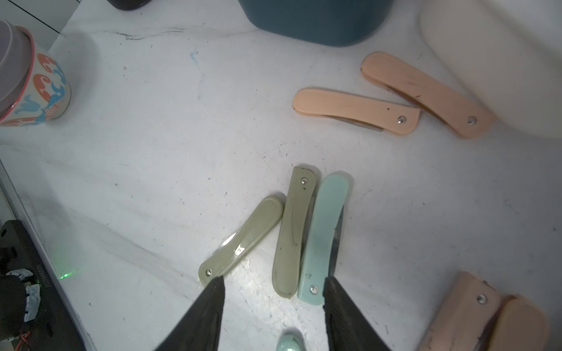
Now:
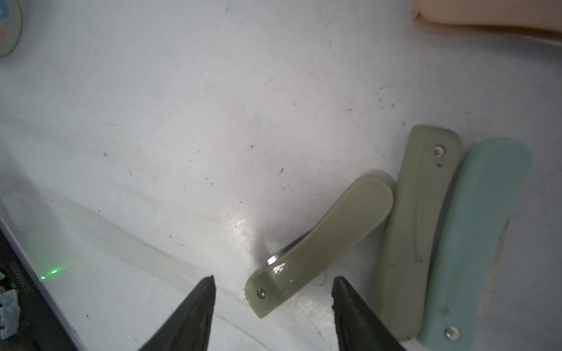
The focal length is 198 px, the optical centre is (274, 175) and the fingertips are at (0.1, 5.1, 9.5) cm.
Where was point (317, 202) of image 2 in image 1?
[246, 213]
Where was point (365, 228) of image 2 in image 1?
[267, 226]
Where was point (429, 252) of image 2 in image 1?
[300, 239]
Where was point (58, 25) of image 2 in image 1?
[95, 100]
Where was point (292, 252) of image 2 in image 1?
[227, 244]
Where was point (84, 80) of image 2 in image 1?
[107, 135]
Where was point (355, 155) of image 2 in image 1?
[267, 183]
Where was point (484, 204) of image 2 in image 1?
[327, 210]
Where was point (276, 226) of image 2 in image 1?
[221, 229]
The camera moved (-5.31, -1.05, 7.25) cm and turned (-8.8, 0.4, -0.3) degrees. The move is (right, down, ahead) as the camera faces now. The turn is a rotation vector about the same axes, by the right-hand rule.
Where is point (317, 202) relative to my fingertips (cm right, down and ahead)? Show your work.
In image 1: (246, 213)
Lens distortion: small
Without the rotation = (246, 213) rotated by (8.8, -0.4, 0.3) degrees = (245, 182)
Shift in x = 245 - 317 = -72 px
Pixels from centre = 245 - 274 = -29 px
Depth = (focal length * move right - pixels from centre * move ahead) / shift = (198 * (-5.31) - (-29) * 7.25) / (-72) = (-1051.38 - (-210.25)) / (-72) = -841.13 / (-72) = 11.7 cm
Right of the camera = (x - centre x) * depth / focal length = (317 - 274) * 11.7 / 198 = 2.5 cm
Down from the camera = (y - centre y) * depth / focal length = (202 - 175) * 11.7 / 198 = 1.6 cm
Offset = (right, down, depth) - fingertips = (2.5, 1.6, 11.7) - (0.1, 5.1, 9.5) = (2.4, -3.5, 2.2) cm
Between the fingers? no
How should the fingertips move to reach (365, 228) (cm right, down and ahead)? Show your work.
In image 1: (267, 226)
Lens distortion: small
Without the rotation = (267, 226) rotated by (8.8, -0.4, 0.3) degrees = (266, 195)
Shift in x = 266 - 365 = -99 px
Pixels from centre = 266 - 274 = -8 px
Depth = (focal length * move right - pixels from centre * move ahead) / shift = (198 * (-5.31) - (-8) * 7.25) / (-99) = (-1051.38 - (-58)) / (-99) = -993.38 / (-99) = 10.0 cm
Right of the camera ≈ 4.6 cm
Down from the camera ≈ 2.5 cm
Offset = (right, down, depth) - fingertips = (4.6, 2.5, 10.0) - (0.1, 5.1, 9.5) = (4.5, -2.6, 0.5) cm
Between the fingers? no
